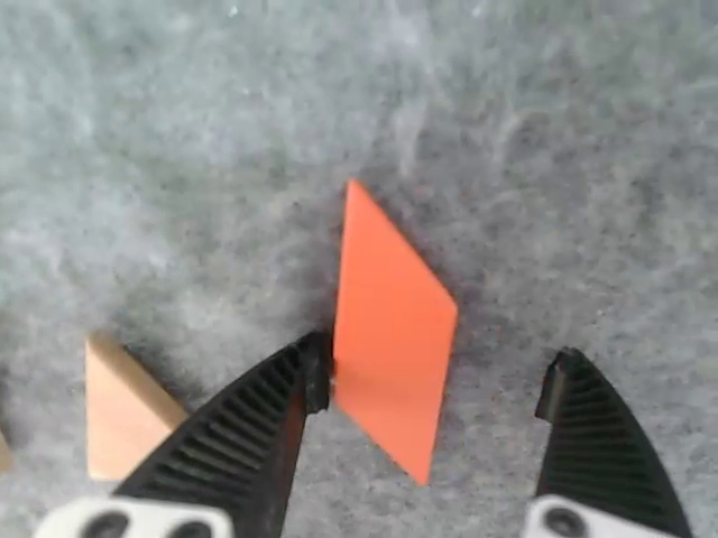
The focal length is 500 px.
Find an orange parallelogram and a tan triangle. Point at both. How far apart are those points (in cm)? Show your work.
Orange parallelogram: pixel (393, 337), depth: about 11.6 cm
Tan triangle: pixel (118, 409), depth: about 11.8 cm
Gap across the image: about 6.6 cm
Depth gap = 11.8 - 11.6 = 0.2 cm
Distance = sqrt(gap across the image^2 + depth gap^2) = sqrt(6.6^2 + 0.2^2) = 6.6 cm
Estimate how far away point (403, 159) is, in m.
0.11
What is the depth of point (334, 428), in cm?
13.0
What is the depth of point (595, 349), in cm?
12.3
